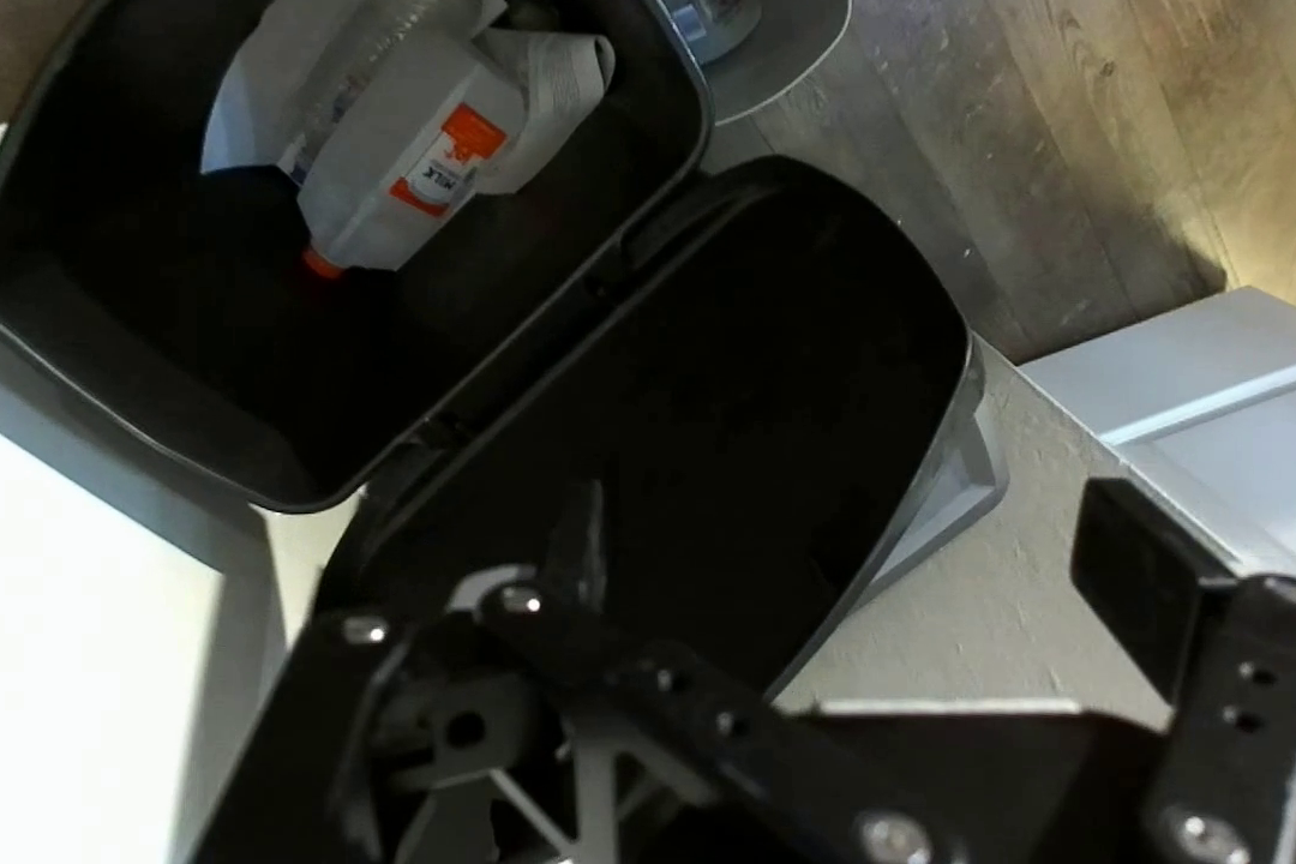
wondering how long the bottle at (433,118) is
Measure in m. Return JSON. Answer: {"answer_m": 0.254}
